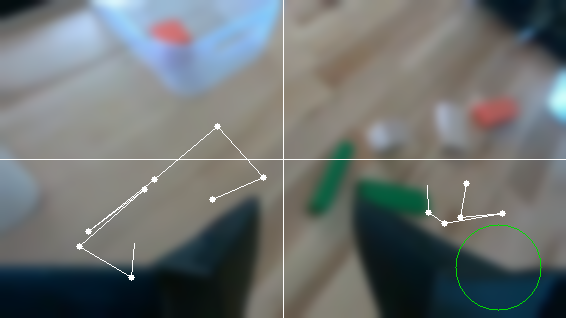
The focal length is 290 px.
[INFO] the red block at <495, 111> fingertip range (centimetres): 38.9
